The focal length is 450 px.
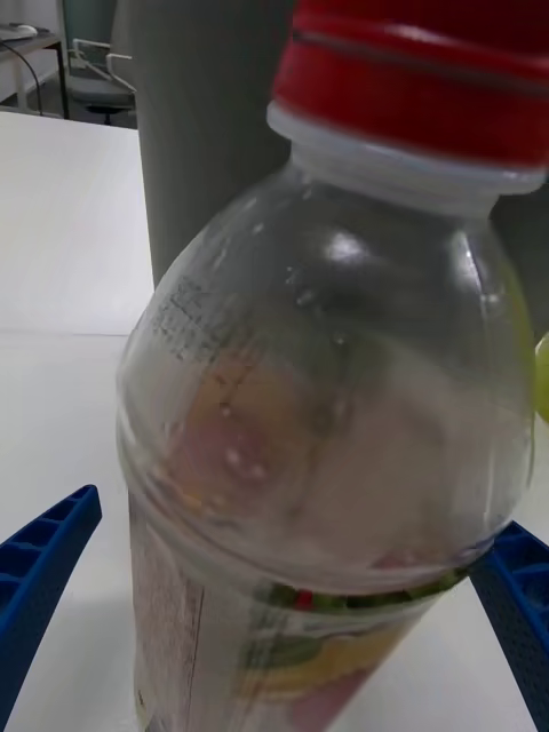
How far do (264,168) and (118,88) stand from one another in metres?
2.379

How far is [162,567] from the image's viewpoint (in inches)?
2.80

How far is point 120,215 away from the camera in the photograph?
0.460 meters

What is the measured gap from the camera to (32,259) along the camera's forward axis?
373mm

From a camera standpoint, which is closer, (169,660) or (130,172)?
(169,660)

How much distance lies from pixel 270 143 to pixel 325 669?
111mm

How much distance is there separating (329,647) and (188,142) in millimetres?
125

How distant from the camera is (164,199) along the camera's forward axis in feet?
0.490

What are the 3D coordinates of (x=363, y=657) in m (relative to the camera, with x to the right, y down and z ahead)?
(0.015, 0.049, 0.075)

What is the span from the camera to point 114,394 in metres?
0.272

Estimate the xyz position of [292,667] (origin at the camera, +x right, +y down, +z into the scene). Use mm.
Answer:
(3, 49, 74)

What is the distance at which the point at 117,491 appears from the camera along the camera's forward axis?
0.731ft

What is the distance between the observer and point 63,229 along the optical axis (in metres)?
0.421

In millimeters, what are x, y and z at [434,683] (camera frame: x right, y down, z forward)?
(64, 124, 175)

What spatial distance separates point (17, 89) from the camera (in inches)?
97.08

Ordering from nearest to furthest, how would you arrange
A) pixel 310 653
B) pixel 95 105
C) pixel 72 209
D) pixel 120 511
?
pixel 310 653 → pixel 120 511 → pixel 72 209 → pixel 95 105

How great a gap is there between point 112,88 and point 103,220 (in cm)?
200.9

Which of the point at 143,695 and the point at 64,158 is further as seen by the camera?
the point at 64,158

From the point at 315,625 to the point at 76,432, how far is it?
0.707 ft

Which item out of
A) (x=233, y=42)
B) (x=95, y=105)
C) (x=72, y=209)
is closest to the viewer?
(x=233, y=42)

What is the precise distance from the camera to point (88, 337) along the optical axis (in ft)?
1.007

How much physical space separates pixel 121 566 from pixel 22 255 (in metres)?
0.294

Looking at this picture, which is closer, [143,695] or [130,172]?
[143,695]
